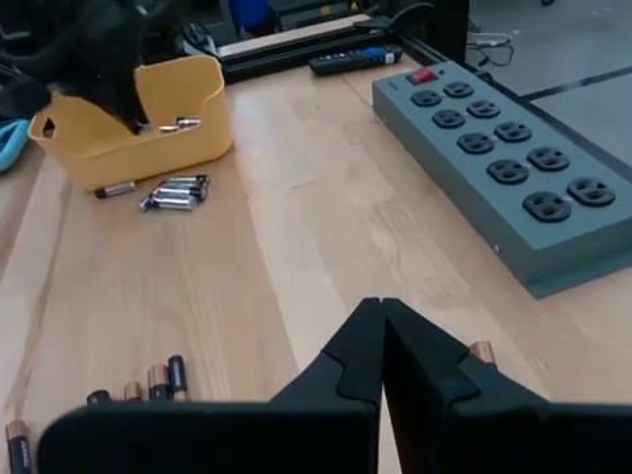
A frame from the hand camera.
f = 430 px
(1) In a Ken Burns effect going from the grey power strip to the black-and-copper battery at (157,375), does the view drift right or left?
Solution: left
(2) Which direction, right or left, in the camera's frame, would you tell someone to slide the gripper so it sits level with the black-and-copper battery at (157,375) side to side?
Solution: left
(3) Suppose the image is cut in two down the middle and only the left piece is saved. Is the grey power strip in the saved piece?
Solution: no
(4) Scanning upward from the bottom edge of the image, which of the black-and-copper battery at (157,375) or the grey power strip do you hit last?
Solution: the grey power strip
